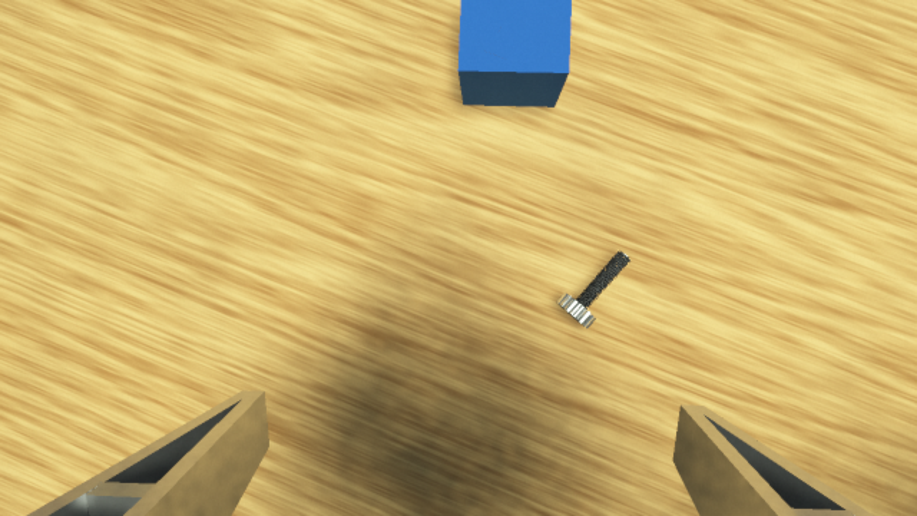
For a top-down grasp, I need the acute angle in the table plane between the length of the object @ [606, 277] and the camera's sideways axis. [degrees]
49
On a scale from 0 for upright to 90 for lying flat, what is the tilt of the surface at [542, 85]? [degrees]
0
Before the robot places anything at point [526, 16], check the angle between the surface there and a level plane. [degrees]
0
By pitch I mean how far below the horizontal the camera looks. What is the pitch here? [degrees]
87
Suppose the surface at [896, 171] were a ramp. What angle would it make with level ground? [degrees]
0
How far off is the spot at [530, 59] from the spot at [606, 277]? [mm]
103
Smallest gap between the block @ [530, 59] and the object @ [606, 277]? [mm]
77
